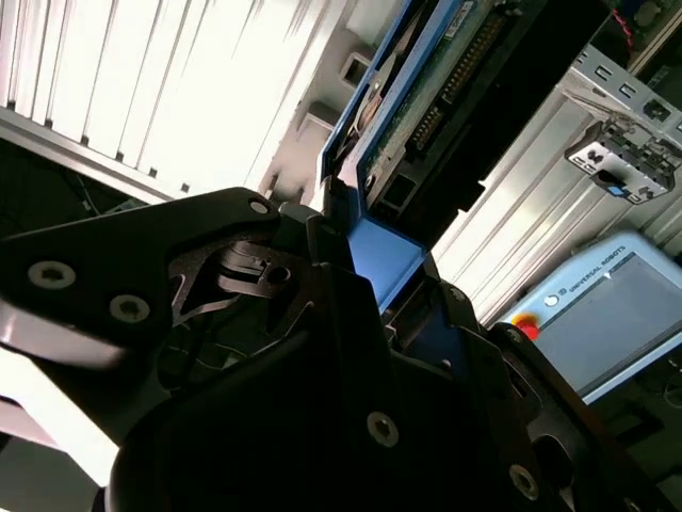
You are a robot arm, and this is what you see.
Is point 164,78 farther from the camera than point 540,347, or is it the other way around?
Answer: Looks like point 540,347.
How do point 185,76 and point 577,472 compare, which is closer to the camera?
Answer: Closer: point 577,472
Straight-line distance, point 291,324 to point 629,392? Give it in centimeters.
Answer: 221.9cm
